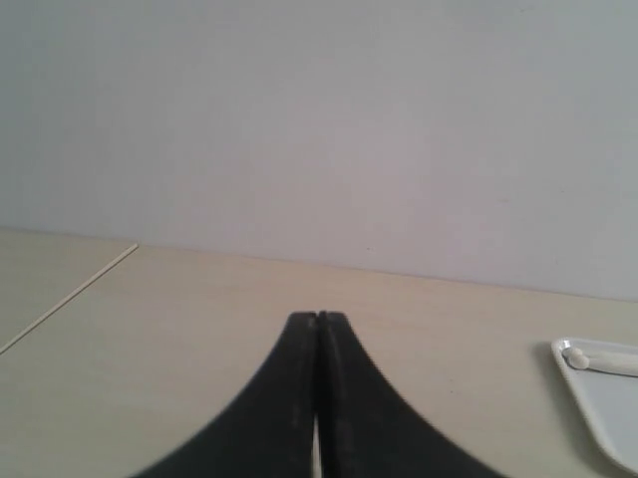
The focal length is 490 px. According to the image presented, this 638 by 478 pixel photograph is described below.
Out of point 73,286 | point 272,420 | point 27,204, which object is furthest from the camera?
point 27,204

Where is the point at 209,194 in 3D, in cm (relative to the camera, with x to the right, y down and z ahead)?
(-15.3, -3.2, 70.0)

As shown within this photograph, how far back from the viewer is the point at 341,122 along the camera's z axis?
0.630m

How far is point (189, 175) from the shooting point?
69.2cm

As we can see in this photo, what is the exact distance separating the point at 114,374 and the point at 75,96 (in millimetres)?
397

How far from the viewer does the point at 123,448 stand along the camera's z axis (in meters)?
0.383

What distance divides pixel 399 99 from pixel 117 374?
1.431 ft

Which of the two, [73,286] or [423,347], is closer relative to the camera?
[423,347]

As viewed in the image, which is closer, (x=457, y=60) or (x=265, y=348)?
(x=265, y=348)

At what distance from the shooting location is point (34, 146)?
2.331 ft

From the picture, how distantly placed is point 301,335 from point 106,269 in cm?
63.6

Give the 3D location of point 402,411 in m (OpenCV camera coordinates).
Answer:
(0.013, 0.030, 0.076)

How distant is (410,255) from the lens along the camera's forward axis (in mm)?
695

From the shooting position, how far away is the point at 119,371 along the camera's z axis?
46.9cm

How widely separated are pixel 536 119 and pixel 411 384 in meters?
0.349

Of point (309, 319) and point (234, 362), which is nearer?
point (309, 319)

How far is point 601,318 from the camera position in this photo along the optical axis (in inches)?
24.55

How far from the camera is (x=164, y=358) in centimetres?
49.2

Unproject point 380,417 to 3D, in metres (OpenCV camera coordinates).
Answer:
(0.009, 0.030, 0.074)

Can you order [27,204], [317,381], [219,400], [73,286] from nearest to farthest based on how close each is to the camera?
[317,381] < [219,400] < [73,286] < [27,204]

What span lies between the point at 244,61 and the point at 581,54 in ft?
1.288

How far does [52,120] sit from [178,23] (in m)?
0.238

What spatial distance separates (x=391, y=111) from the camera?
615 millimetres
